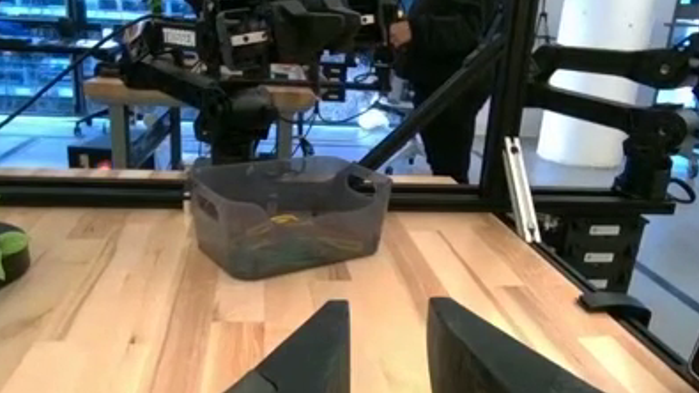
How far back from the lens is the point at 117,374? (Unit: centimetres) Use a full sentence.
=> The estimated depth of the point at 117,374 from the camera is 40 cm.
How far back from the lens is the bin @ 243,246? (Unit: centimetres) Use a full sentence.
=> The estimated depth of the bin @ 243,246 from the camera is 54 cm.
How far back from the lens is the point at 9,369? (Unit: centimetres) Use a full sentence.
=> The estimated depth of the point at 9,369 from the camera is 40 cm.
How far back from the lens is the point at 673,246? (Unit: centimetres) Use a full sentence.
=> The estimated depth of the point at 673,246 from the camera is 305 cm.
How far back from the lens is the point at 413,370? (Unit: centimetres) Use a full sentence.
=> The estimated depth of the point at 413,370 from the camera is 43 cm.
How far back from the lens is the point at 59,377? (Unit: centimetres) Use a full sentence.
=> The estimated depth of the point at 59,377 from the camera is 39 cm.
